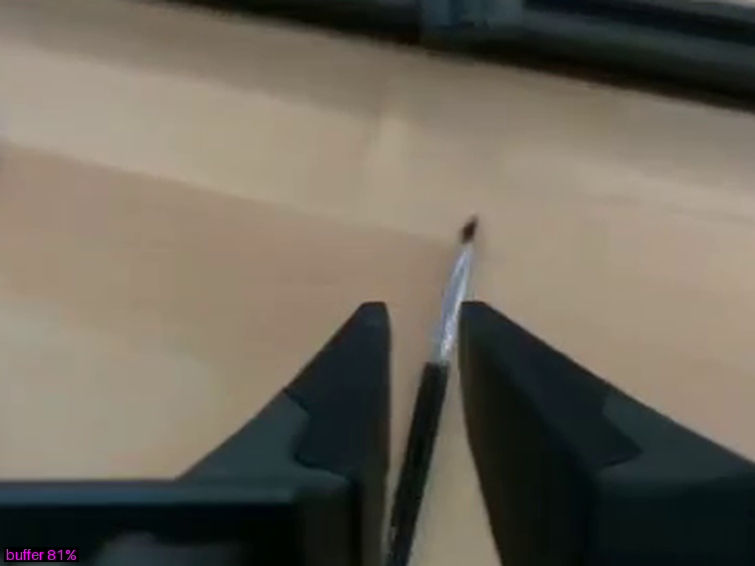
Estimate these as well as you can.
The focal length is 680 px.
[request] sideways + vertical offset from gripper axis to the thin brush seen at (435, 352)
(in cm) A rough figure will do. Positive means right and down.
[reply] +1, +3
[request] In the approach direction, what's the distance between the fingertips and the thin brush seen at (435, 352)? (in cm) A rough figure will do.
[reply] 5
